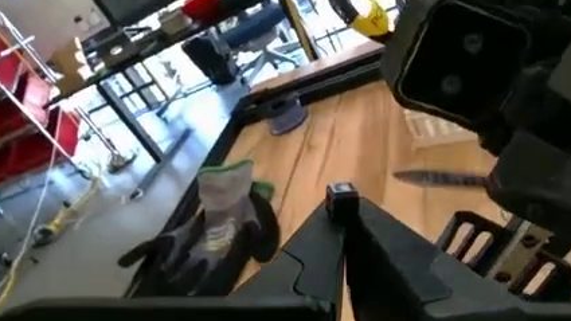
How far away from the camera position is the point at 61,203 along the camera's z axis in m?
3.98

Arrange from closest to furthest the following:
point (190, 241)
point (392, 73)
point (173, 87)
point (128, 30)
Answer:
point (392, 73) → point (190, 241) → point (128, 30) → point (173, 87)

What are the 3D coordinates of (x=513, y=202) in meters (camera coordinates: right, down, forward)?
(0.083, 0.015, 0.154)

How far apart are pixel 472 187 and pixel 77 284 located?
287.8cm

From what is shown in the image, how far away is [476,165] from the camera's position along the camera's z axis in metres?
0.41

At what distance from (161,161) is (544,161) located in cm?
374.2

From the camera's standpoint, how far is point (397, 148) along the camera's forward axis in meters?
0.49

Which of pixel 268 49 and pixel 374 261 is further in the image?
pixel 268 49

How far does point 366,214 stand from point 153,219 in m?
3.02

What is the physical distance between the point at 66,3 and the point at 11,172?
1539 mm

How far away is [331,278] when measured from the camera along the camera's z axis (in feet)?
0.22

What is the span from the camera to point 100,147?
4073 mm

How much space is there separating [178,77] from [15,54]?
134.7 centimetres

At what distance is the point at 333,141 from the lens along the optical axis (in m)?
0.58

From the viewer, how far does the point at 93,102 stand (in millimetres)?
3919

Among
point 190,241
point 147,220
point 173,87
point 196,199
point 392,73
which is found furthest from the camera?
point 173,87

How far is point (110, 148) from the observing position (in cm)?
392.0

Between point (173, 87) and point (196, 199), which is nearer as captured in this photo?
point (196, 199)

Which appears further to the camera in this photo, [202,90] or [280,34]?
[202,90]

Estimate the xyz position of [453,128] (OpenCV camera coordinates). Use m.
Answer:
(0.175, -0.034, 0.443)

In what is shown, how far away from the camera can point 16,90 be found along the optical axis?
377.4cm

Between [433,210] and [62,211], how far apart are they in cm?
399.9

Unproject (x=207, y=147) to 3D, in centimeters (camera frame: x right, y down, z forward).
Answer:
(-61.8, -10.9, 351.3)
